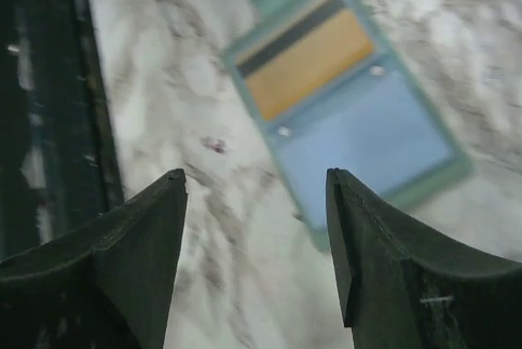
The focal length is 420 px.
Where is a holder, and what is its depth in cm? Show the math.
Position in the image: (389, 144)
Edges: (259, 127), (389, 47)
Size in the image = sqrt((389 - 259)^2 + (127 - 47)^2) = 153 px
Real size ≈ 10.2 cm
Depth = focal length * real size / size in the image = 420 * 10.2 / 153 = 28.0 cm
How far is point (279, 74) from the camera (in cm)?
29.0
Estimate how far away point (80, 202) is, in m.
0.361
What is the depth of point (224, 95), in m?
0.314
